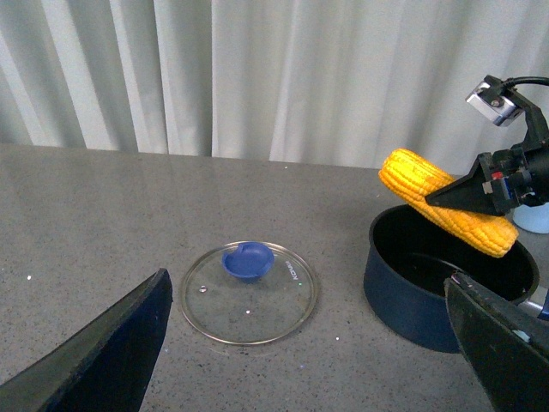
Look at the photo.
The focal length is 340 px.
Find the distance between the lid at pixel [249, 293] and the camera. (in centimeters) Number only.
42.2
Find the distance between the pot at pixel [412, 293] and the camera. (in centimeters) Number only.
32.9
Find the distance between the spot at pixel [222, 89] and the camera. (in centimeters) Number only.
67.0
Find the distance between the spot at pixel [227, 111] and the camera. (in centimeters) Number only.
69.8
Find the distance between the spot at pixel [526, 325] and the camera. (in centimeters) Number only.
7.4
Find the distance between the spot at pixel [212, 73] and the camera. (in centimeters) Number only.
65.8
